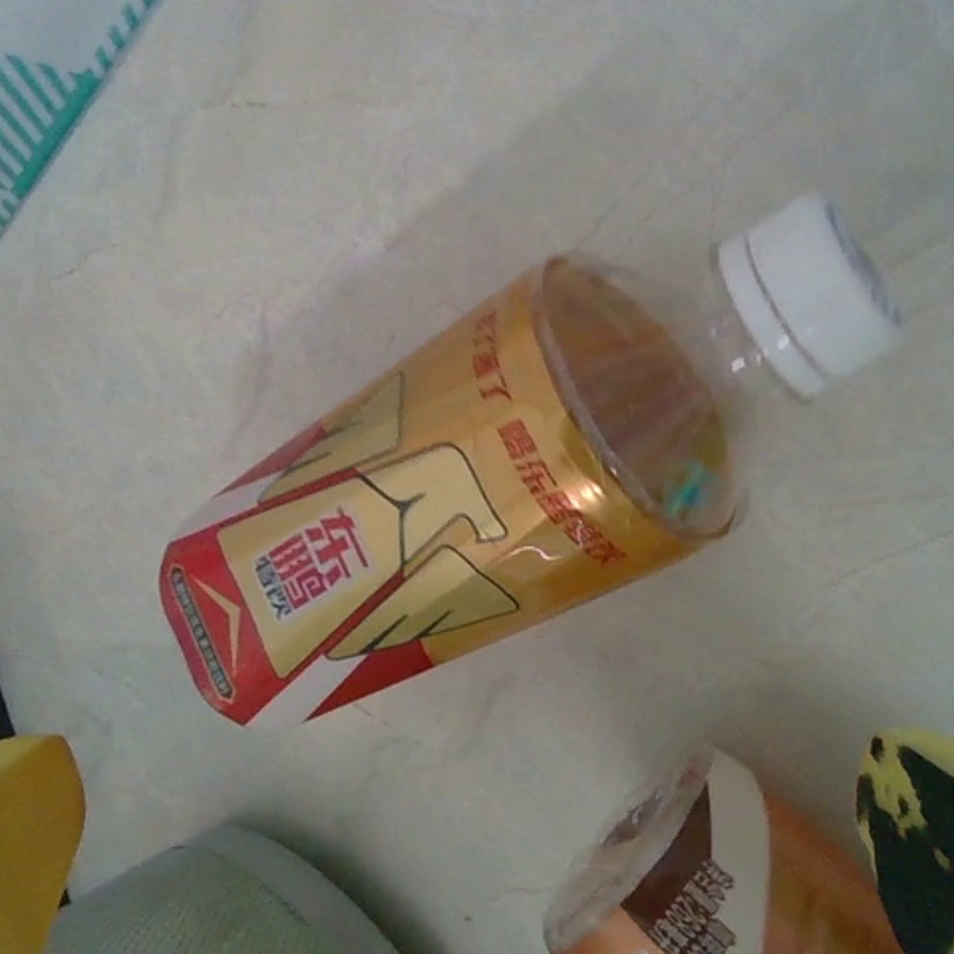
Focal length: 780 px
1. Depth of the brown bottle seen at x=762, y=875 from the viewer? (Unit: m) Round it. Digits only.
0.14
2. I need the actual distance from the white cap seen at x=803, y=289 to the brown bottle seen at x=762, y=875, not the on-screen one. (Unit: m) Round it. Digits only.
0.10
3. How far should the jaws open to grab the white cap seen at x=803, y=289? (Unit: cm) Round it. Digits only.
2
